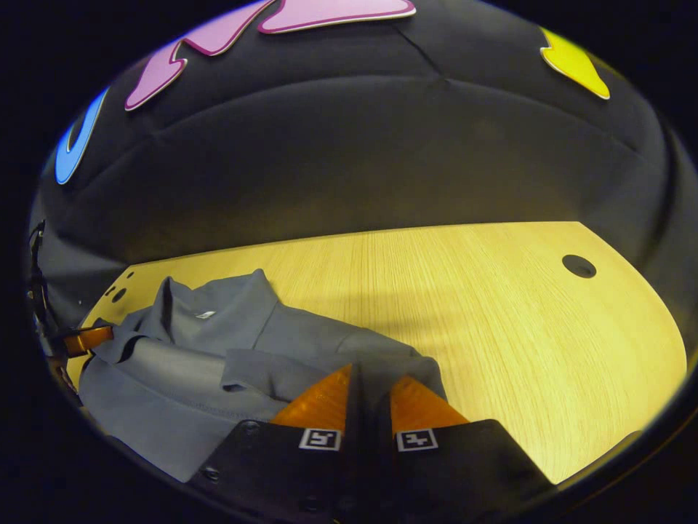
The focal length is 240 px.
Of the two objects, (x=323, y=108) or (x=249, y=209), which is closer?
(x=323, y=108)

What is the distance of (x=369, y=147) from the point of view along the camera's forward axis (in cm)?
22.6

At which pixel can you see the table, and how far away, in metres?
(521, 341), 0.143 metres

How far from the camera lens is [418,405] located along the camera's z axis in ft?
0.282

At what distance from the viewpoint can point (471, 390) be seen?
12.2 centimetres

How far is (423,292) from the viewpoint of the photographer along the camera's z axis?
0.219 m

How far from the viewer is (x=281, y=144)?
22.2 cm

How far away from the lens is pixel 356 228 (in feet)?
1.080

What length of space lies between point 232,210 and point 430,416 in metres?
0.342

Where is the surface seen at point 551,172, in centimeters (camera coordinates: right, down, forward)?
(28.1, -14.9, 21.2)

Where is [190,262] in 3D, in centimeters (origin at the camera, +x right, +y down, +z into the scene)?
(-29.6, -0.2, 36.3)

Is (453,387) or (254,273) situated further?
(254,273)

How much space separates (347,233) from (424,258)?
12.6 centimetres

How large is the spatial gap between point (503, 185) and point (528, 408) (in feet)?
0.964

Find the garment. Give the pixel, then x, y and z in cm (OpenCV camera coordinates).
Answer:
[194,357], at (-15.0, 10.0, 16.8)

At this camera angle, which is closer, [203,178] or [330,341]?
[330,341]

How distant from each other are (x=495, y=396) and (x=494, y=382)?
0.043 ft

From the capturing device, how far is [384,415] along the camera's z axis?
8.1 cm

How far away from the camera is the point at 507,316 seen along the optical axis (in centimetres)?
16.9
